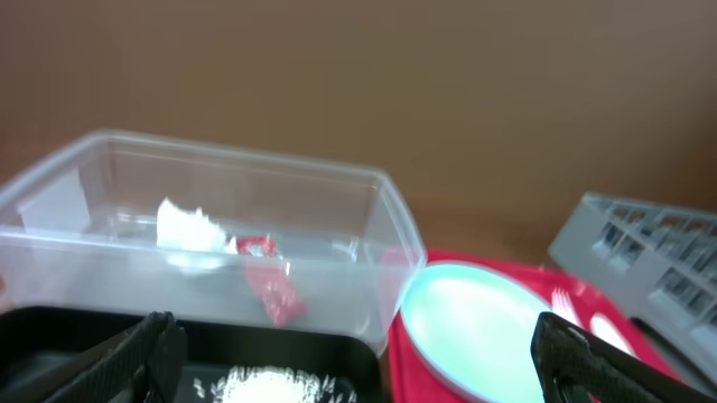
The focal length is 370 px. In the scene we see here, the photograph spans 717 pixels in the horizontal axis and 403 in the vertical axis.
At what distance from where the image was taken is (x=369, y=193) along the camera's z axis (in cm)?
43.3

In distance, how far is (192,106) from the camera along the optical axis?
556 millimetres

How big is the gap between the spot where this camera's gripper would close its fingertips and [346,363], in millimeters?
217

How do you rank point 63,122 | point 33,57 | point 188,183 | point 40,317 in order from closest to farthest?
point 40,317 < point 188,183 < point 33,57 < point 63,122

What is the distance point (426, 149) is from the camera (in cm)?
62.1

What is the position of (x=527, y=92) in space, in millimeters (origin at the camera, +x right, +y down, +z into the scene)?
(271, -179, 587)

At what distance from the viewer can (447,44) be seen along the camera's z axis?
1.779 ft

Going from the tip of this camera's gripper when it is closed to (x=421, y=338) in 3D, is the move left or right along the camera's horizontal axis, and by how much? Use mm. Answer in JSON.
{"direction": "right", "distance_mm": 61}

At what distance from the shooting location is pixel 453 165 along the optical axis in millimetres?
639

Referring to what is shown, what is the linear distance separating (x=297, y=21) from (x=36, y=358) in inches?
18.48

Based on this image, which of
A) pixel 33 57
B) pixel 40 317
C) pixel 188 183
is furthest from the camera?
pixel 33 57

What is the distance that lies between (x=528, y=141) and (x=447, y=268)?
323 mm

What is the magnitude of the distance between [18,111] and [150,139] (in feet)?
1.108

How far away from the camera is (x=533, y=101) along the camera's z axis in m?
0.595

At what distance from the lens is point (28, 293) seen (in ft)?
0.812

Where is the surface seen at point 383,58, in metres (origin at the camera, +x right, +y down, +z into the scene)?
(0.036, -0.216, 0.546)

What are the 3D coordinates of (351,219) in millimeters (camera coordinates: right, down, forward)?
(-11, 22, 453)

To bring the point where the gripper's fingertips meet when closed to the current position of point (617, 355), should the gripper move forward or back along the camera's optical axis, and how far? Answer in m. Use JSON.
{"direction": "back", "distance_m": 0.027}

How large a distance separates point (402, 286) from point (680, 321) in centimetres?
32.8

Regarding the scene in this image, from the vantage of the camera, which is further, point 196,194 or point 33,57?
point 33,57

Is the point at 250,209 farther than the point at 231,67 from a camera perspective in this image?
No

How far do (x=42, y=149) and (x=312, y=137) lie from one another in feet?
1.272

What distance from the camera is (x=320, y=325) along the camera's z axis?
298 mm

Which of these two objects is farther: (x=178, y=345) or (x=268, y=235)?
(x=268, y=235)

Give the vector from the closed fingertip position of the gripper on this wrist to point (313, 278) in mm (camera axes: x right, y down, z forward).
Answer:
(-34, 22, 174)

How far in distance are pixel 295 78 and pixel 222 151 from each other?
20.7 cm

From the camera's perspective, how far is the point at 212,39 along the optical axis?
0.514m
